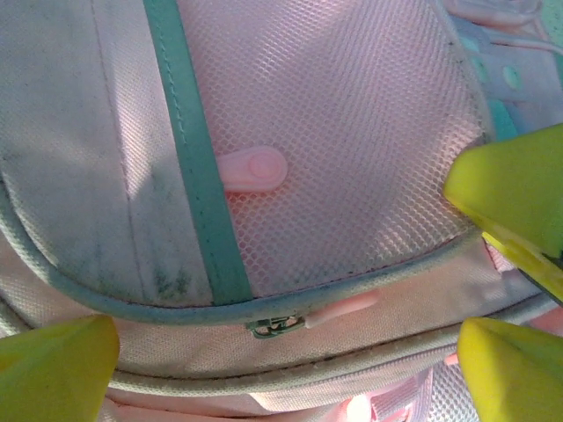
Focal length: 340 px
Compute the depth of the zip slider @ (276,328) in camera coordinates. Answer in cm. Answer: 9.8 cm.
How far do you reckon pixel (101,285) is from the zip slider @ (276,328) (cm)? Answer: 4.9 cm.
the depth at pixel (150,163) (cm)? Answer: 9.8 cm.
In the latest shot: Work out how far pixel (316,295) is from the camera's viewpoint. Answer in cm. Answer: 9.3 cm.
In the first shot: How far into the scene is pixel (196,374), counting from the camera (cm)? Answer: 10.4 cm.
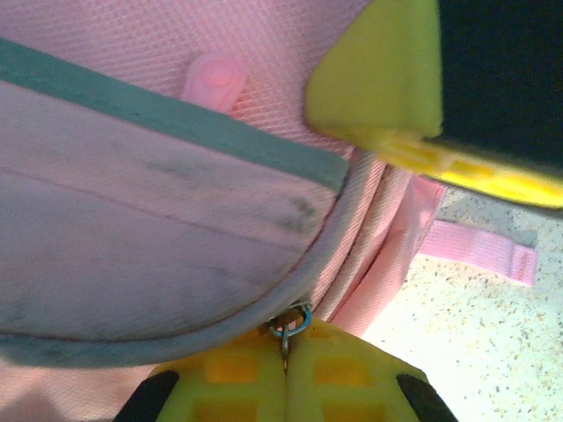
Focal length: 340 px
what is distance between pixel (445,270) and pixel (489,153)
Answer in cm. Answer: 19.3 cm.
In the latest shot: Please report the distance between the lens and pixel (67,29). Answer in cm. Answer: 7.7 cm.
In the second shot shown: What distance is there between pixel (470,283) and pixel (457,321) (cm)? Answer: 2.7 cm.
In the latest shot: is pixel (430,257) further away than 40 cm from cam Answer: No.
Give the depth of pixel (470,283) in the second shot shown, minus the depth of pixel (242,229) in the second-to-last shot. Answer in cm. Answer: 13.0 cm.
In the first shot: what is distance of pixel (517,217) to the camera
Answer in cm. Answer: 7.9 cm.
